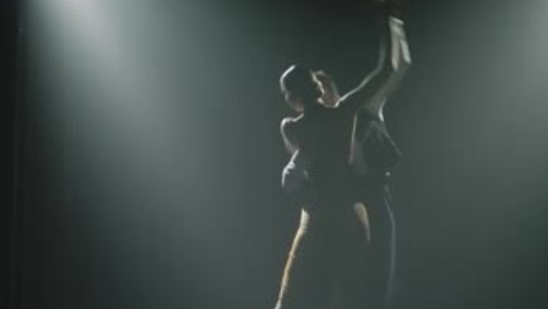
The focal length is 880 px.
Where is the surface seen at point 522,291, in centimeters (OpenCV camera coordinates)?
(163, 90, 569)

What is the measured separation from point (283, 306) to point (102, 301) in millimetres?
1442

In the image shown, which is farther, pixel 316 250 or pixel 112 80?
pixel 112 80

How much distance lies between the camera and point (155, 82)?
5969mm

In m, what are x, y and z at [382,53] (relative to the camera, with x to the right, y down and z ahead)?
(0.63, -0.58, 5.14)

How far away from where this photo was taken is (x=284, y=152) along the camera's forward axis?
5837mm

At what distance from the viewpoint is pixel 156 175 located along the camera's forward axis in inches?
235

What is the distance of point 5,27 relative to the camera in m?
5.45

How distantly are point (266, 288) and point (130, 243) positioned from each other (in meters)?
0.93

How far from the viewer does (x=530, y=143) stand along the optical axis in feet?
19.0

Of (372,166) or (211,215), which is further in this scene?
(211,215)

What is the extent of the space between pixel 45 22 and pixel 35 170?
943 mm

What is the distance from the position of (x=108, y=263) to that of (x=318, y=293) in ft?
5.12

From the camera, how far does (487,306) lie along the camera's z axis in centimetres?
570

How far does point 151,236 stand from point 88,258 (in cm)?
42

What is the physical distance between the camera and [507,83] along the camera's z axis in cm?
580

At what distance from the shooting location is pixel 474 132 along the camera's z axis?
5827 millimetres

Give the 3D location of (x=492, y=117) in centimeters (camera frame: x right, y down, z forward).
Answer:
(145, -25, 582)

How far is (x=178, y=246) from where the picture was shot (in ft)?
19.4

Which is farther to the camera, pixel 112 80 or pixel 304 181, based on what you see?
pixel 112 80

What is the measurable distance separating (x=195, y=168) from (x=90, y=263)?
90 cm
